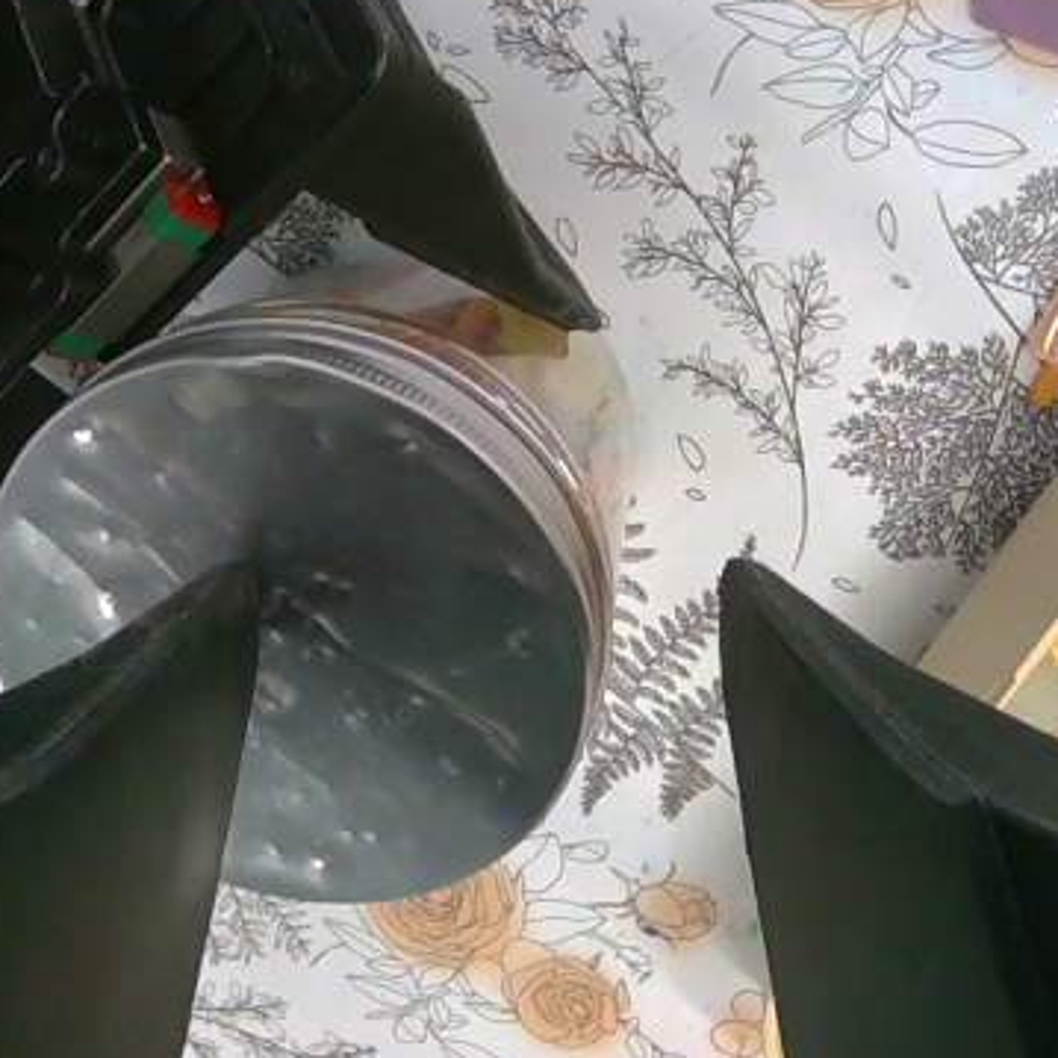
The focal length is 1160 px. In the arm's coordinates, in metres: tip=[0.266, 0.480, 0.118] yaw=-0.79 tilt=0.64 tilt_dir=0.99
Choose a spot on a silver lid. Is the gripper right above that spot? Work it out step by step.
Silver lid: at (331, 446)
Going straight down, the gripper lands at: (488, 592)
Offset right in the picture ≈ -0.017 m
Offset up in the picture ≈ 0.021 m
Picture right, in the arm's axes = (cos(yaw), sin(yaw)) = (cos(-0.79), sin(-0.79)) = (0.704, -0.710)
Picture up, in the arm's axes = (-sin(yaw), cos(yaw)) = (0.710, 0.704)
Move = offset right × picture right + offset up × picture up = -0.017 × (0.704, -0.710) + 0.021 × (0.710, 0.704) = (0.003, 0.027) m
Goal = tip + move = (0.266, 0.480) + (0.003, 0.027) = (0.269, 0.507) m
Length of the move = √(0.003² + 0.027²) = 0.027 m
Lined up (within 0.02 m)? 0.027 ≥ 0.02, so no
